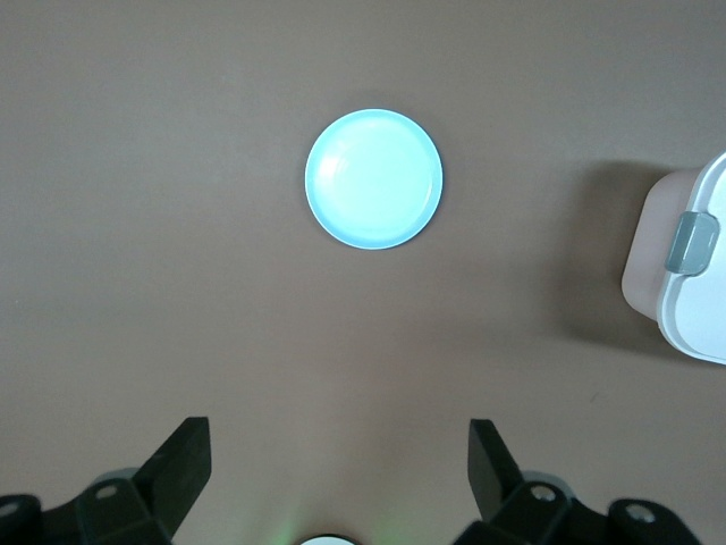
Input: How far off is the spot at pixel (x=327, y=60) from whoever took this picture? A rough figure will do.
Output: 58 cm
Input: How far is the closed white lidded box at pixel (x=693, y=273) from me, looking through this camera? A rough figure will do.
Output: 46 cm
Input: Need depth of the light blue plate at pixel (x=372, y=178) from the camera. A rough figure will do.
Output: 60 cm
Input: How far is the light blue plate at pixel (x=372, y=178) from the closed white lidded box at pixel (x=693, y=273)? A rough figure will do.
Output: 39 cm
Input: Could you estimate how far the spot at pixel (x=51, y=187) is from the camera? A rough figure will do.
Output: 63 cm
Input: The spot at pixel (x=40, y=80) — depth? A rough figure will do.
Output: 61 cm
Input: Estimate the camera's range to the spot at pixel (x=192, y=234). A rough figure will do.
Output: 63 cm
